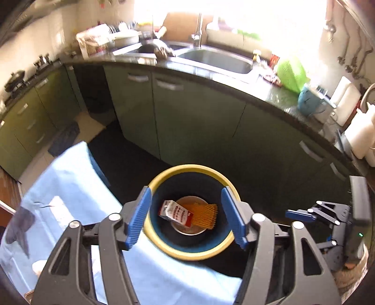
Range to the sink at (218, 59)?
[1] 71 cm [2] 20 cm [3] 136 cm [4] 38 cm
1
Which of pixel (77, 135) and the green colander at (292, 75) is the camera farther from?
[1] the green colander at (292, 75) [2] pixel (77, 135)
2
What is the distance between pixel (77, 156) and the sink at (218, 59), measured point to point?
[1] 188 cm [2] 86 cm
2
